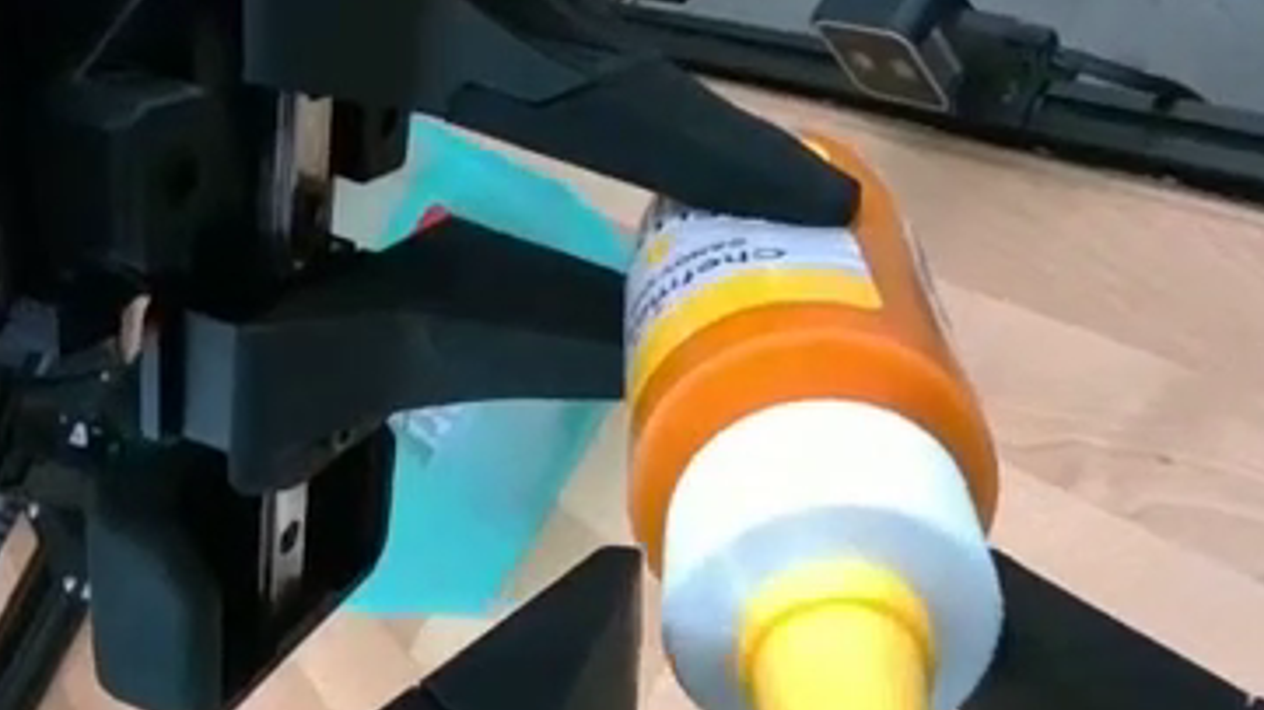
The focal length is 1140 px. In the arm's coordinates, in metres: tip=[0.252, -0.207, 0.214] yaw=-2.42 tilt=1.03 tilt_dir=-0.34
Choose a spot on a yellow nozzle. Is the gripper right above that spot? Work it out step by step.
Yellow nozzle: pixel (835, 634)
Going straight down, the gripper lands at: (791, 597)
Gap right in the image ≈ 0.014 m
Gap up in the image ≈ -0.010 m
Image right, in the arm's axes = (cos(yaw), sin(yaw)) = (cos(-2.42), sin(-2.42)) = (-0.751, -0.661)
Image up, in the arm's axes = (-sin(yaw), cos(yaw)) = (0.661, -0.751)
Move = gap right · image right + gap up · image up = 0.014 · (-0.751, -0.661) + (-0.010) · (0.661, -0.751) = (-0.017, -0.002) m
Goal = tip + move = (0.252, -0.207) + (-0.017, -0.002) = (0.235, -0.209) m
Distance to move = √((-0.017)² + (-0.002)²) = 0.017 m
Lined up (within 0.02 m)? 0.017 < 0.02, so yes
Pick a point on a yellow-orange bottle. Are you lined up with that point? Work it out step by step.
Yellow-orange bottle: pixel (810, 445)
Going straight down, the gripper lands at: (791, 597)
Gap right in the image ≈ 0.011 m
Gap up in the image ≈ 0.009 m
Image right, in the arm's axes = (cos(yaw), sin(yaw)) = (cos(-2.42), sin(-2.42)) = (-0.751, -0.661)
Image up, in the arm's axes = (-sin(yaw), cos(yaw)) = (0.661, -0.751)
Move = gap right · image right + gap up · image up = 0.011 · (-0.751, -0.661) + 0.009 · (0.661, -0.751) = (-0.002, -0.014) m
Goal = tip + move = (0.252, -0.207) + (-0.002, -0.014) = (0.250, -0.221) m
Distance to move = √((-0.002)² + (-0.014)²) = 0.014 m
Lined up (within 0.02 m)? 0.014 < 0.02, so yes
